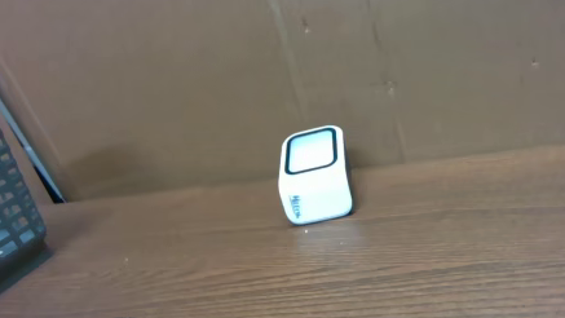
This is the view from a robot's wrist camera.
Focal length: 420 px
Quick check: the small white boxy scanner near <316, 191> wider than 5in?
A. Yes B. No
B
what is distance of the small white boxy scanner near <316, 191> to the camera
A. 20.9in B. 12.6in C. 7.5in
A
